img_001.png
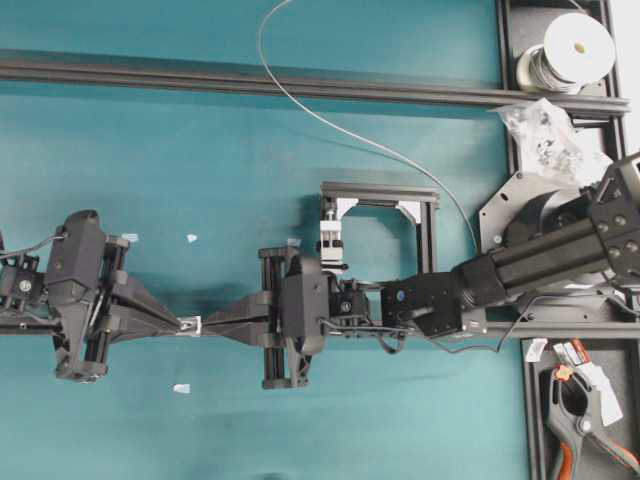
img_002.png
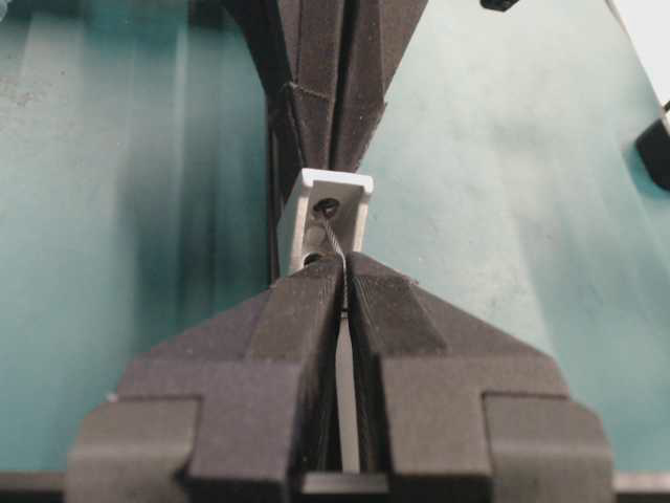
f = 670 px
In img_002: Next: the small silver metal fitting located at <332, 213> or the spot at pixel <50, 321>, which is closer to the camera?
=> spot at pixel <50, 321>
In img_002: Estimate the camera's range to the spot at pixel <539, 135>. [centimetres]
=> 30.5
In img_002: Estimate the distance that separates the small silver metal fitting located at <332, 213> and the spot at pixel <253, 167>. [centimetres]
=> 7.6
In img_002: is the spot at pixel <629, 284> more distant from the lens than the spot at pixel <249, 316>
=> yes
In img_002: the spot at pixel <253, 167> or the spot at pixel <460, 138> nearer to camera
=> spot at pixel <253, 167>
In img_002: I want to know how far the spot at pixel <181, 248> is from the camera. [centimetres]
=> 21.8
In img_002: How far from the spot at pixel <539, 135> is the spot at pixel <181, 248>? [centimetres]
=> 17.7
